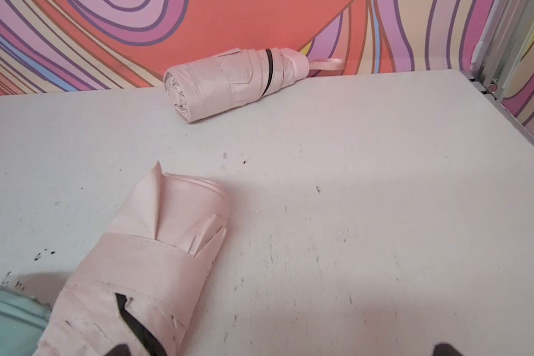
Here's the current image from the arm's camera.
* **true length of the pink umbrella located at (212, 85):** 164 millimetres
* **distance from camera to the pink umbrella located at (212, 85):** 306 millimetres
